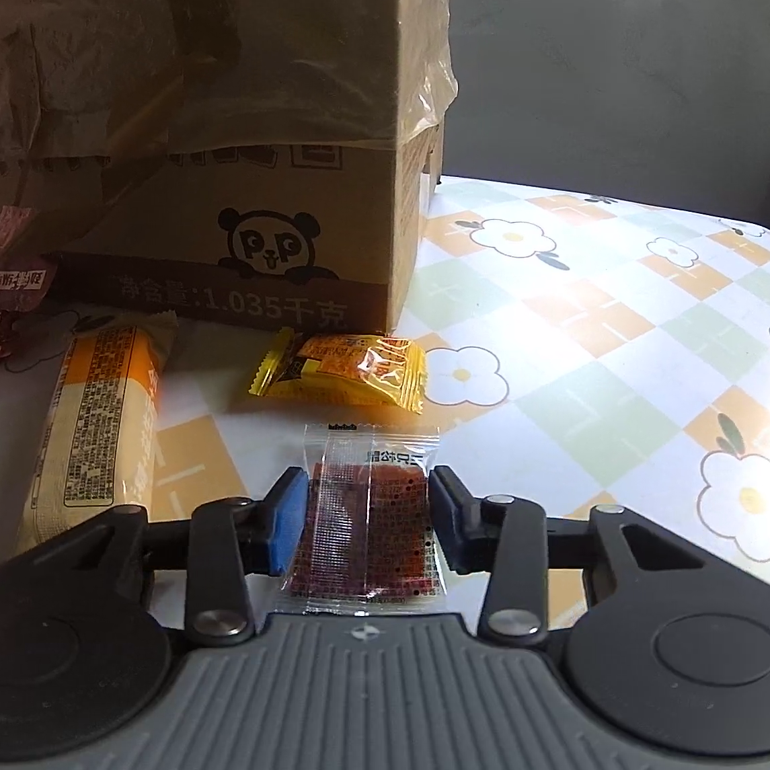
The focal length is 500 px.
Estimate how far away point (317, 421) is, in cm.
19.8
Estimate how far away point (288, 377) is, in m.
0.202
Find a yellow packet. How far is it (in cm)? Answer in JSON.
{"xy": [329, 368], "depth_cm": 20.3}
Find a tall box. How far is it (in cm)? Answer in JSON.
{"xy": [214, 103], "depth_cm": 16.5}
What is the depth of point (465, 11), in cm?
111.0
